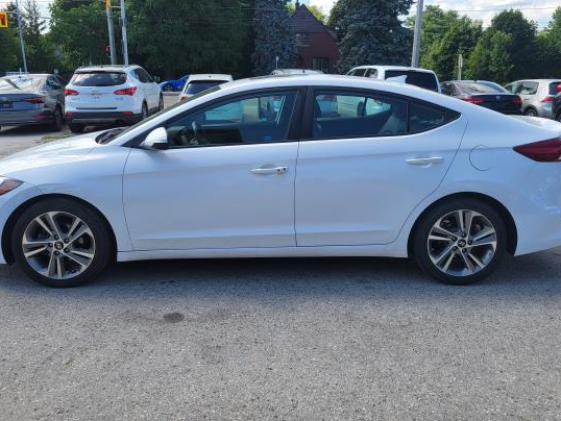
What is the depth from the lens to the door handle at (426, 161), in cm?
327.1
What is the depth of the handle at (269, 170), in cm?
322.7
